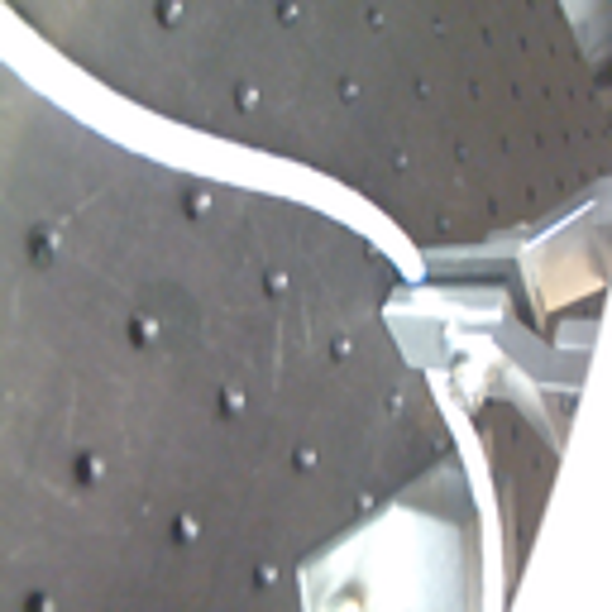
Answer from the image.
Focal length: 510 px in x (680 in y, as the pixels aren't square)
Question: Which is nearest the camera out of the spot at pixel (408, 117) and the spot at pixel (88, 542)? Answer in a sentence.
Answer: From the camera's viewpoint, the closer of the spot at pixel (408, 117) and the spot at pixel (88, 542) is the spot at pixel (88, 542).

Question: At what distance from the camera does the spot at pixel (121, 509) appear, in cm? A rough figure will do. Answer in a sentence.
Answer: In this image, the depth of the spot at pixel (121, 509) is roughly 10 centimetres.

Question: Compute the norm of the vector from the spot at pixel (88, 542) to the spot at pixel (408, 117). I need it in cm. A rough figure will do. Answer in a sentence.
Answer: From the spot at pixel (88, 542) to the spot at pixel (408, 117) it is 13 centimetres.

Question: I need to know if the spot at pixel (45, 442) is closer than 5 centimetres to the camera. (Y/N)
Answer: N

